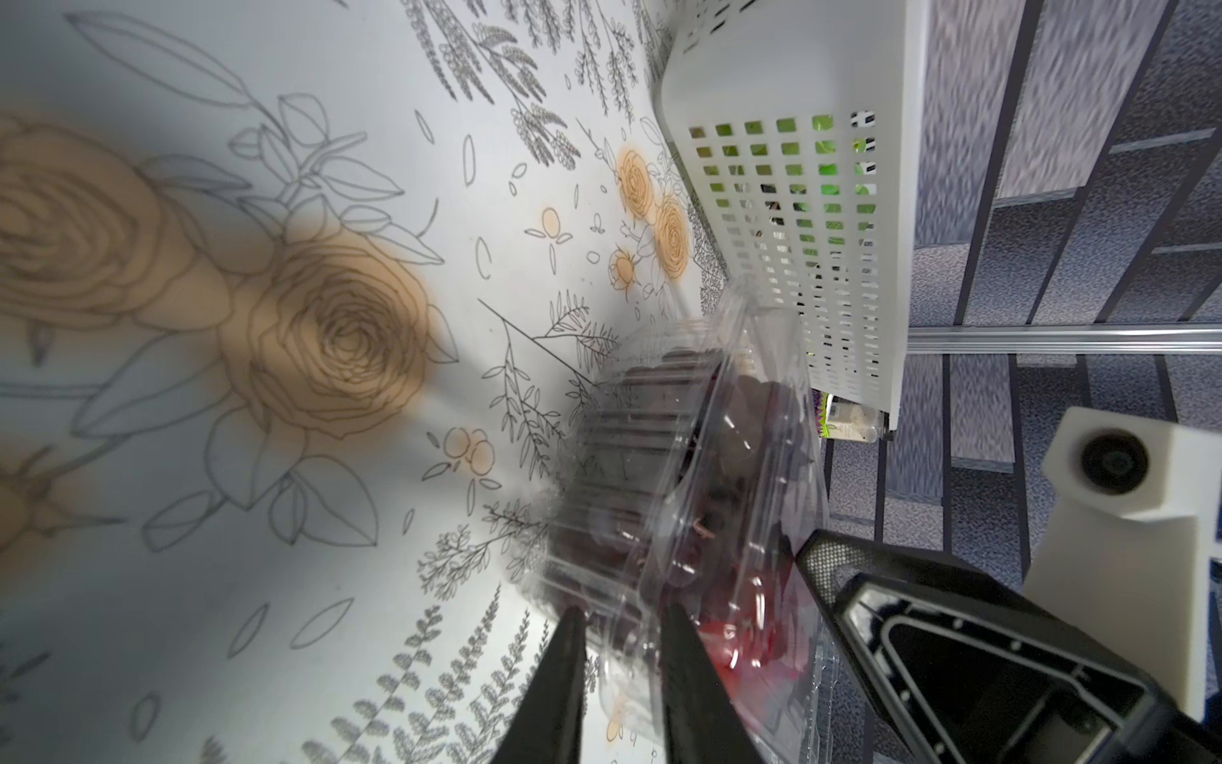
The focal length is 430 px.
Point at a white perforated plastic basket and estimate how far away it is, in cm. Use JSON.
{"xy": [791, 81], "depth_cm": 15.6}
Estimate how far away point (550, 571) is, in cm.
13.8
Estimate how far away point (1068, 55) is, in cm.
40.7
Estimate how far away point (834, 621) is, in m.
0.14
